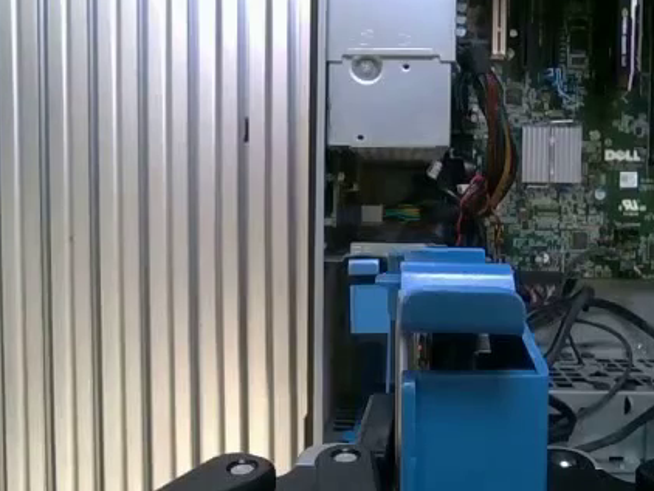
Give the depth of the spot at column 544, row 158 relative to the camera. 43.5 centimeters
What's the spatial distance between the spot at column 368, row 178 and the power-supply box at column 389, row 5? 16.0 centimeters
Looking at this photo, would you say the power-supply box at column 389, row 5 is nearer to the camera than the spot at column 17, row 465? yes
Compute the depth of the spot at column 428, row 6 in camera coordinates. 30.0 centimeters
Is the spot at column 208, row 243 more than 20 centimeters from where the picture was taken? yes
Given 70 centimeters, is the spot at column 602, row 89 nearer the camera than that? yes
